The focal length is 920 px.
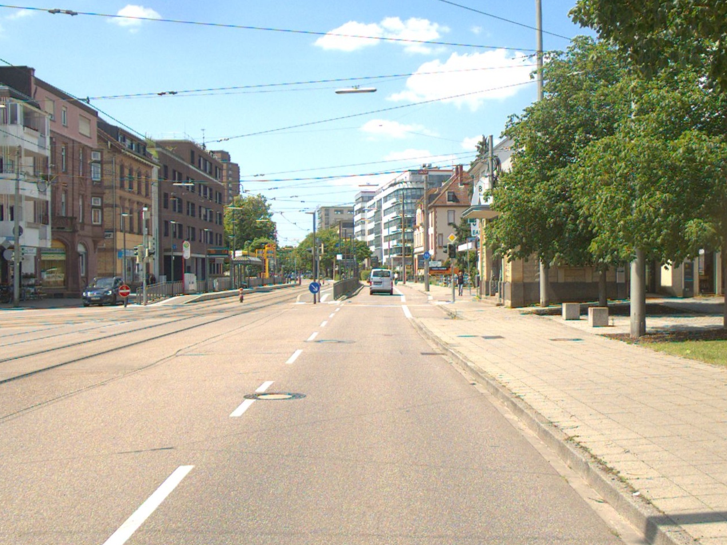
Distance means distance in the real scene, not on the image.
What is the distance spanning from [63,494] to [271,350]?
12937 millimetres

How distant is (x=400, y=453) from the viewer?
26.6 ft

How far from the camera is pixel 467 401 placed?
11.6 meters

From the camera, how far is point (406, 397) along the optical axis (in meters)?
11.9

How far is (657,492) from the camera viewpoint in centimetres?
611

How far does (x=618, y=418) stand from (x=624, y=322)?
1828cm

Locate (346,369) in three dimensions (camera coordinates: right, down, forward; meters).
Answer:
(-0.27, 1.56, 15.61)

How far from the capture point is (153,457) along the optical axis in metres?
7.94

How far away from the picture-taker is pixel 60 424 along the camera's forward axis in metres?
9.96

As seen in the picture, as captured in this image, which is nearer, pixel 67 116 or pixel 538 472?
pixel 538 472

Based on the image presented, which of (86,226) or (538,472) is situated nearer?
(538,472)

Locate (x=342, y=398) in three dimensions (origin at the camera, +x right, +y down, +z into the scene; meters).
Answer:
(-0.26, 1.52, 11.75)

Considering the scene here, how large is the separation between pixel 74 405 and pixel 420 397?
4297mm

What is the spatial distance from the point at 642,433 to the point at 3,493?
527cm

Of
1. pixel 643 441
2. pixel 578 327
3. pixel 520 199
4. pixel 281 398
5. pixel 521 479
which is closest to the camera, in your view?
pixel 521 479

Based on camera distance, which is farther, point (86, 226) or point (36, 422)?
point (86, 226)

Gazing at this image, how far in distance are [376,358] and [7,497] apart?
11917 millimetres

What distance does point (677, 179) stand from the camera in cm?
1953

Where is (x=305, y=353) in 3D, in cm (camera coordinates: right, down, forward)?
(-117, 156, 1861)

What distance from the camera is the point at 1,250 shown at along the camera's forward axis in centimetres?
5801

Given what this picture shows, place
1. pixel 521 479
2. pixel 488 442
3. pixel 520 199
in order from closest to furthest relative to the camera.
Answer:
pixel 521 479 → pixel 488 442 → pixel 520 199

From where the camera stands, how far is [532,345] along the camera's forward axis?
19291 millimetres

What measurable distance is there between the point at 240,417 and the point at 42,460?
98.1 inches
